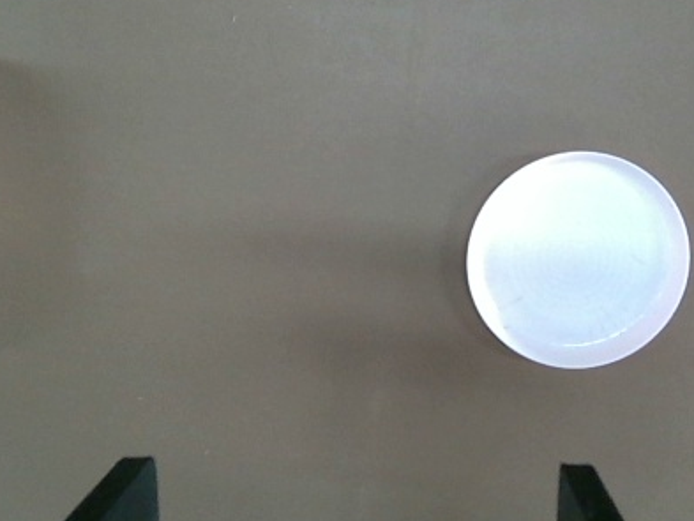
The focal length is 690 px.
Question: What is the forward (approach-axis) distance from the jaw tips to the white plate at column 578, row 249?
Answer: 41.5cm.

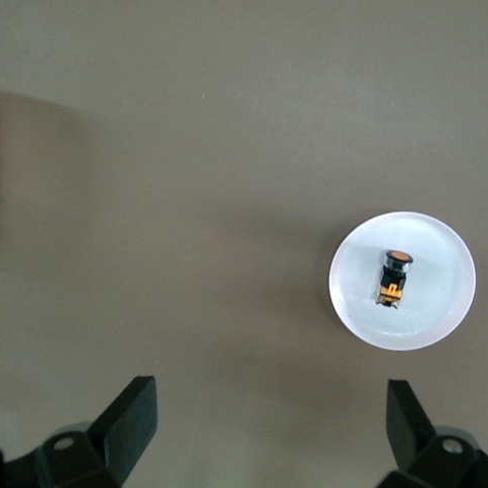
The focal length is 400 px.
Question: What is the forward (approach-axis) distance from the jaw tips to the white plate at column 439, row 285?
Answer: 34.2cm.

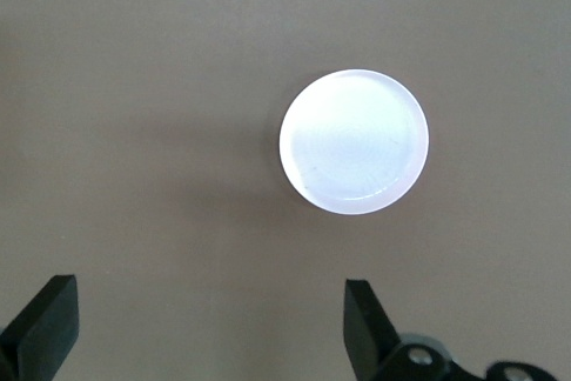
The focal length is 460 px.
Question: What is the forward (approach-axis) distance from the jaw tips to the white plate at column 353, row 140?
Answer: 41.3cm.

